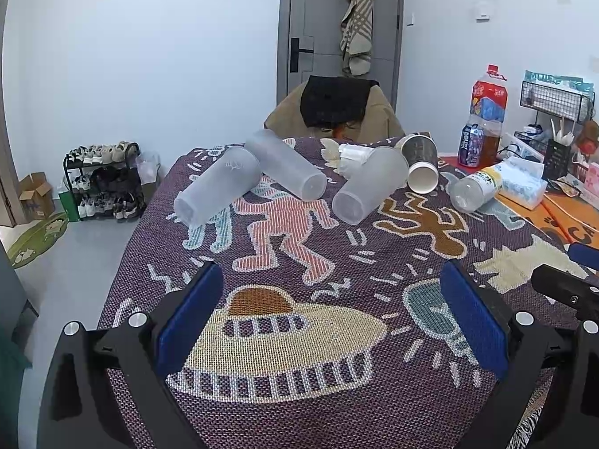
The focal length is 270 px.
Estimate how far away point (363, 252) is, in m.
0.351
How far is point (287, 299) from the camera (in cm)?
27.2
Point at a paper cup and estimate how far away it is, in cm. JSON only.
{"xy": [418, 149], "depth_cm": 55.2}
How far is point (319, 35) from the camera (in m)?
1.668
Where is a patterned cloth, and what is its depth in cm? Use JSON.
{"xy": [331, 349], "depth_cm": 22.2}
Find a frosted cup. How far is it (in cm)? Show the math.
Pixel: (383, 173)
Edge pixels: (355, 173), (384, 198)
Size in pixels = sqrt((384 - 355)^2 + (198 - 173)^2) = 38 px
True size: about 6.4 cm
Depth = focal length * true size / size in pixels = 270 * 6.4 / 38 = 45.5 cm
